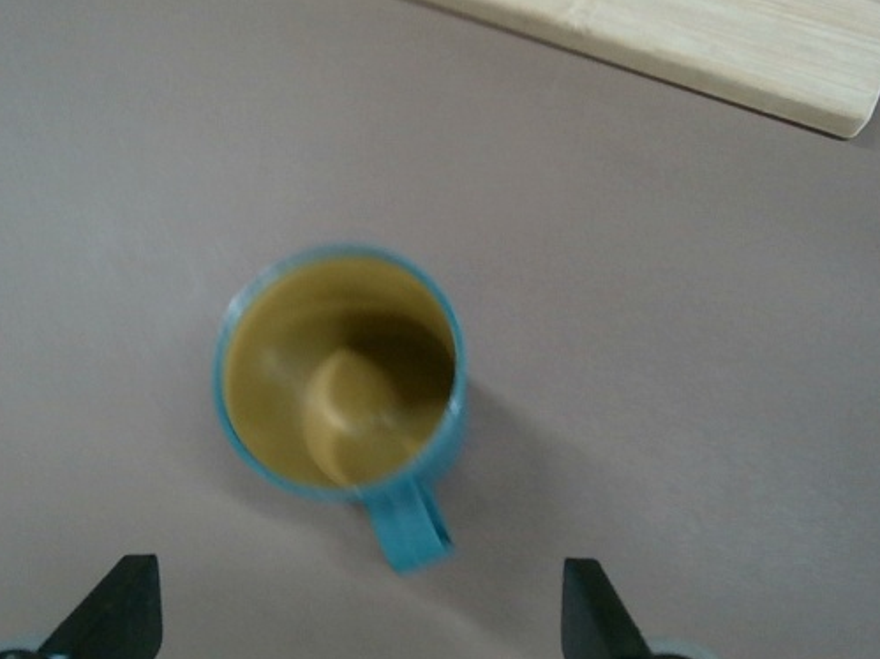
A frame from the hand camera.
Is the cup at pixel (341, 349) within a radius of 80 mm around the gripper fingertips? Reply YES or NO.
NO
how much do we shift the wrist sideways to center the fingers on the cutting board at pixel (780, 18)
right 190 mm
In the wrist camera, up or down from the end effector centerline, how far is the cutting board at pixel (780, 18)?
up 201 mm
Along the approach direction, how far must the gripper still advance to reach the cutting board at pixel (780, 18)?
roughly 179 mm
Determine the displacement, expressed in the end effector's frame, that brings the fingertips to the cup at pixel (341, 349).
left 19 mm; up 44 mm; forward 154 mm
